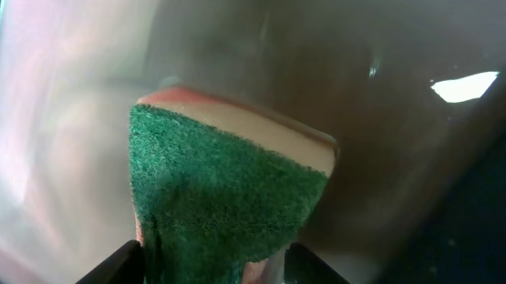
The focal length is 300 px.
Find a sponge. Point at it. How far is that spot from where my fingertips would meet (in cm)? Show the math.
Where the fingertips would meet: pixel (212, 256), depth ≈ 9.5 cm
Sponge: pixel (223, 197), depth ≈ 7.5 cm
Forward = object depth − fingertip depth = 7.5 − 9.5 = -2.0 cm
Right of the fingertips ≈ 0.3 cm
Down from the fingertips ≈ -2.2 cm
Distance = √(forward² + right² + down²) = √((-2.0)² + 0.3² + (-2.2)²) = 3.0 cm
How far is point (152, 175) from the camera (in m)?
0.08
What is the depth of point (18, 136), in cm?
13.2
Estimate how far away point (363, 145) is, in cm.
8.8
